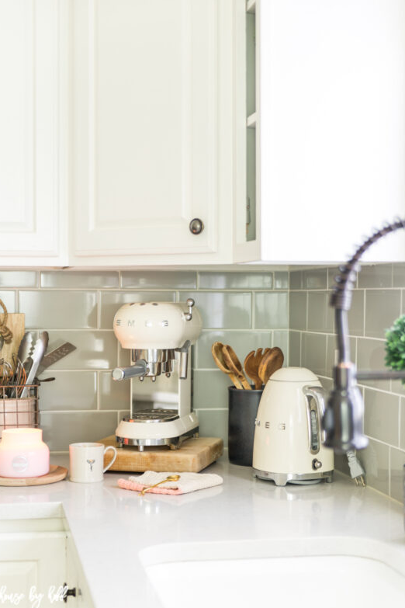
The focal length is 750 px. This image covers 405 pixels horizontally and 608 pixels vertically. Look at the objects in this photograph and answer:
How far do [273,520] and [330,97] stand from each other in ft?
2.80

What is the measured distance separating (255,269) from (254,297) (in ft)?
0.61

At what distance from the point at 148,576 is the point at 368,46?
109 centimetres

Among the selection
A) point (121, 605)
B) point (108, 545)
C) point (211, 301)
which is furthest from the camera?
point (211, 301)

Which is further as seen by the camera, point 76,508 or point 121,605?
point 76,508

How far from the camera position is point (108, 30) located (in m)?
1.81

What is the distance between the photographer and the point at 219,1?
170 centimetres

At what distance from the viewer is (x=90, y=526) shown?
144 cm

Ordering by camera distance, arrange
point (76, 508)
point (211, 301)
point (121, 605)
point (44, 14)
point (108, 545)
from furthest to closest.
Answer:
point (211, 301), point (44, 14), point (76, 508), point (108, 545), point (121, 605)

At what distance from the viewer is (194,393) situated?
2.23 meters

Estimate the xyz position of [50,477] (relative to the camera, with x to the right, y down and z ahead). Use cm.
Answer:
(-36, 42, 180)

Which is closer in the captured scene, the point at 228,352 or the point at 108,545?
the point at 108,545

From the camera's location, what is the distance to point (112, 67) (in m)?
1.80

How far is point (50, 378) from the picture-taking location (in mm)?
2164

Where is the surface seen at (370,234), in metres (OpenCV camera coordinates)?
(0.34, -0.14, 1.52)

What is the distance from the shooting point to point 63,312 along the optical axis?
2.19m

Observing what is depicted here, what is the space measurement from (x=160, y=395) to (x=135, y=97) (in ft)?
2.55

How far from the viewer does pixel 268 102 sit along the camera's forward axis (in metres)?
1.49

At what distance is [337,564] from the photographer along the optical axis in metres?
1.37

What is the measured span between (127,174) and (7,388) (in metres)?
0.69

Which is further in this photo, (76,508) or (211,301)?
(211,301)

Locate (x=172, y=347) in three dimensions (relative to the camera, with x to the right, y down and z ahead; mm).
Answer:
(-77, 113, 1944)

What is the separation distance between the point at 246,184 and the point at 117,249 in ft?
1.24
